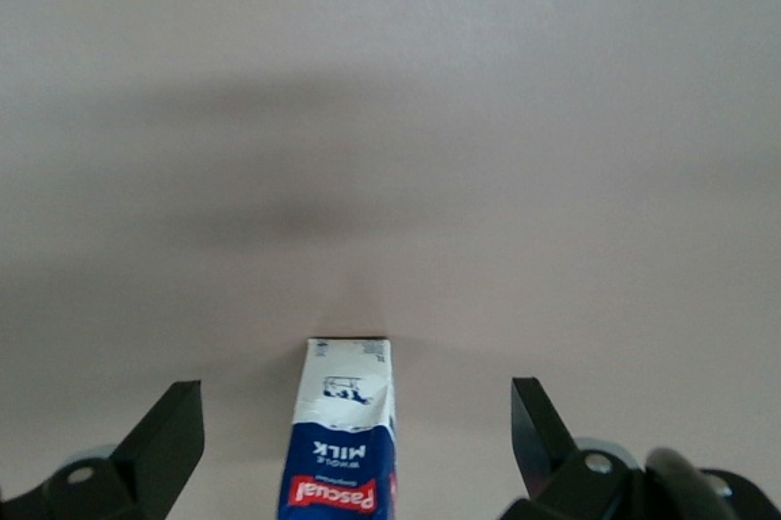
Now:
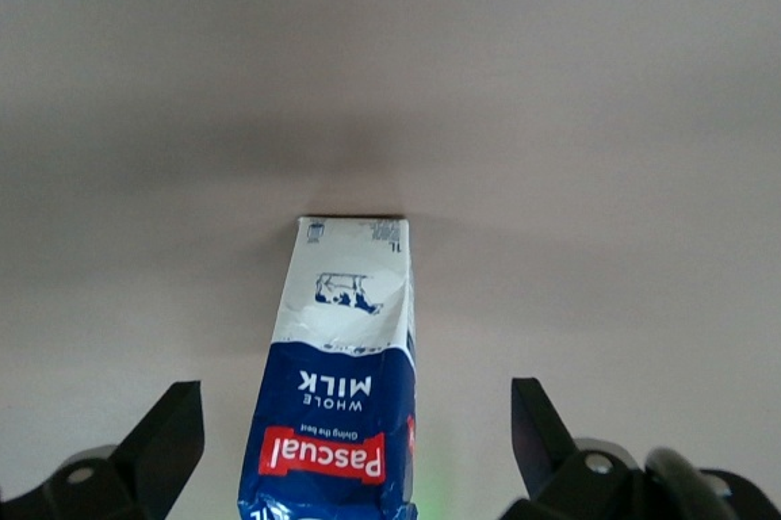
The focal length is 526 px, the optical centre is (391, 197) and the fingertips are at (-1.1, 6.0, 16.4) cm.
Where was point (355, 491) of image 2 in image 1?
[355, 517]
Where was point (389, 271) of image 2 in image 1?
[376, 375]
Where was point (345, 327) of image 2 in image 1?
[345, 413]
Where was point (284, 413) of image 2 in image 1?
[305, 468]
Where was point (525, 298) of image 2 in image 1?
[483, 404]
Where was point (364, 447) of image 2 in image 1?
[361, 490]
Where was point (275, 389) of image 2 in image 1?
[298, 452]
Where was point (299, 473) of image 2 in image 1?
[317, 504]
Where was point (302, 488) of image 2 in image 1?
[319, 514]
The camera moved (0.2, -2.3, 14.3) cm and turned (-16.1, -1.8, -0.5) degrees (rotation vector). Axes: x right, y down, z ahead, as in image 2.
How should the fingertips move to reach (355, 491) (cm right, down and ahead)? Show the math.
Match in image 1: (355, 517)
Lens distortion: small
Corrected for the turn = (355, 517) rotated by (16.1, 1.8, 0.5) degrees = (373, 340)
Shift in y = 340 − 491 = -151 px
Pixels from centre = 340 − 197 = 143 px
Depth = (focal length × move down − pixels from centre × move ahead) ÷ shift = (526 × (-2.3) − 143 × 14.3) ÷ (-151) = (-1209.8 − 2044.9) ÷ (-151) = -3254.7 ÷ (-151) = 21.6 cm
Right of the camera ≈ -1.5 cm
Down from the camera ≈ 12.3 cm
From the fingertips = (right, down, depth) − fingertips = (-1.5, 12.3, 21.6) − (-1.1, 6.0, 16.4) = (-0.4, 6.3, 5.2) cm
Between the fingers? no
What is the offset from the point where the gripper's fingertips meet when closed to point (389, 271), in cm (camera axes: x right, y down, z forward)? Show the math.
Match in image 1: (376, 375)
Lens distortion: small
Corrected for the turn = (376, 375) rotated by (16.1, 1.8, 0.5) degrees = (392, 221)
Shift in y = 221 − 271 = -50 px
Pixels from centre = 221 − 197 = 24 px
Depth = (focal length × move down − pixels from centre × move ahead) ÷ shift = (526 × (-2.3) − 24 × 14.3) ÷ (-50) = (-1209.8 − 343.2) ÷ (-50) = -1553 ÷ (-50) = 31.1 cm
Right of the camera = (x − centre x) × depth ÷ focal length = (389 − 391) × 31.1 ÷ 526 = -0.1 cm
Down from the camera = (y − centre y) × depth ÷ focal length = (271 − 197) × 31.1 ÷ 526 = 4.4 cm
From the fingertips = (right, down, depth) − fingertips = (-0.1, 4.4, 31.1) − (-1.1, 6.0, 16.4) = (1.0, -1.6, 14.7) cm
Between the fingers? no
